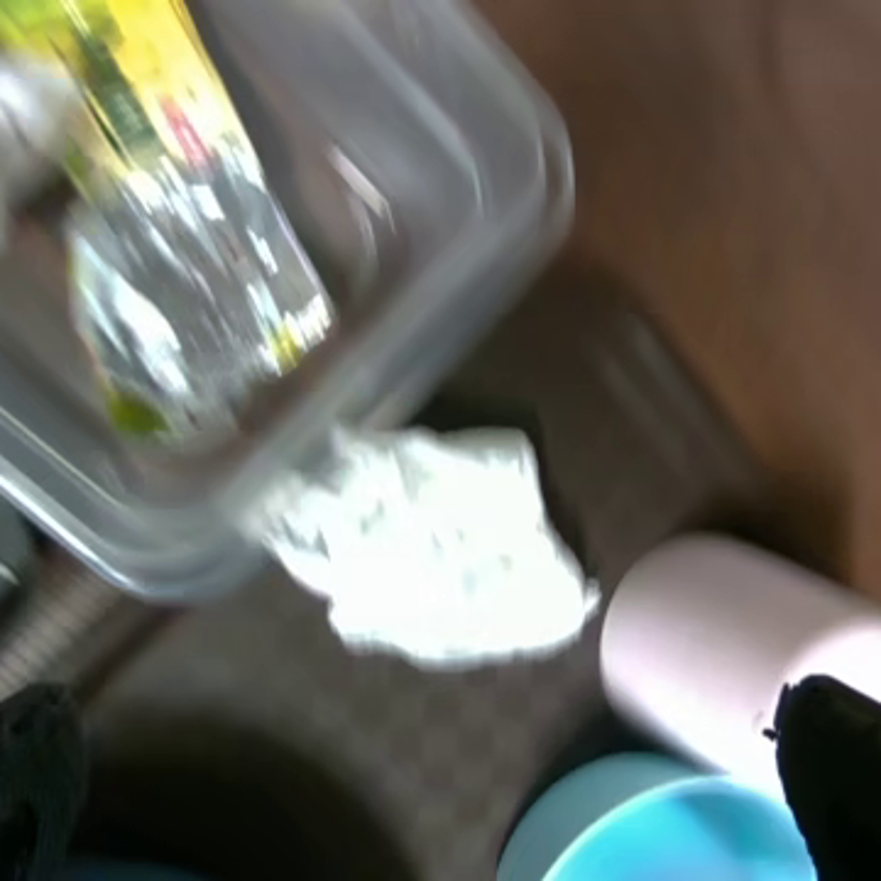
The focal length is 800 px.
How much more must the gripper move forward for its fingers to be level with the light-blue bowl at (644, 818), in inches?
4.2 in
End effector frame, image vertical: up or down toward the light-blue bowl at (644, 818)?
down
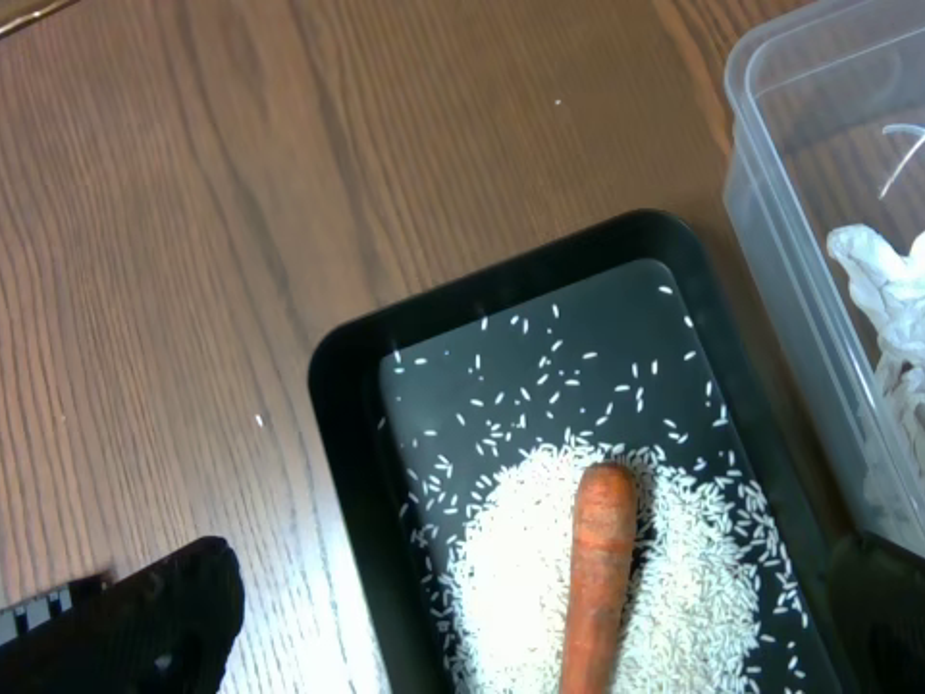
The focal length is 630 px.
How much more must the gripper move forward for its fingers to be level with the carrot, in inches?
5.2 in
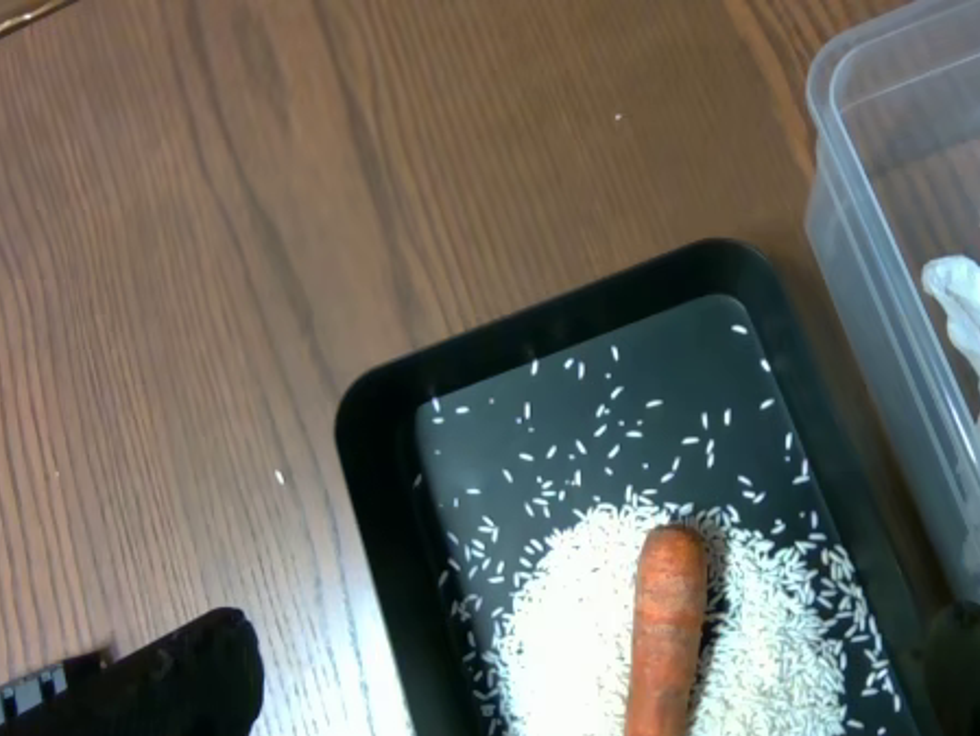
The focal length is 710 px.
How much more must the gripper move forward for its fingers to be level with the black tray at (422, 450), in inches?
8.0 in
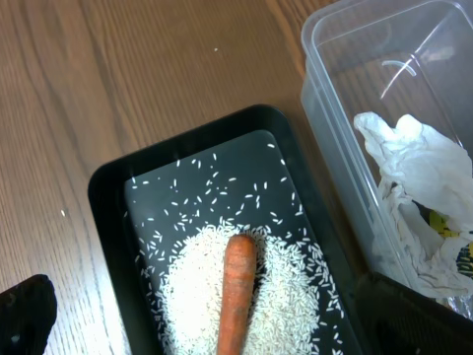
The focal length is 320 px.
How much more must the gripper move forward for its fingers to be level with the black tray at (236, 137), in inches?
8.9 in
